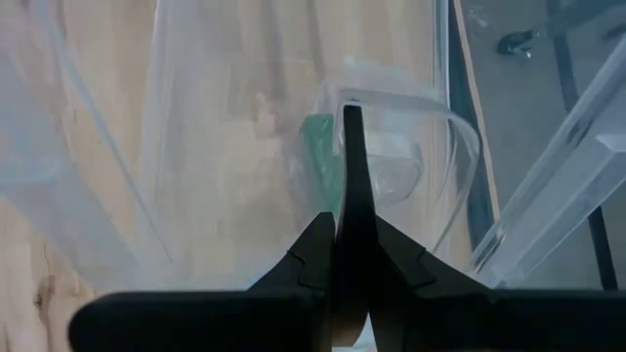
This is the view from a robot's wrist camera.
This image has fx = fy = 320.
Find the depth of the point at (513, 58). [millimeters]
1358
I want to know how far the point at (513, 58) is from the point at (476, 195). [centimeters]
130.7
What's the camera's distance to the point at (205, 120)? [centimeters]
33.5
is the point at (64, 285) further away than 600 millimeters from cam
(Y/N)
N
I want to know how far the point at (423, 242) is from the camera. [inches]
14.0
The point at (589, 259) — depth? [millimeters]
1344
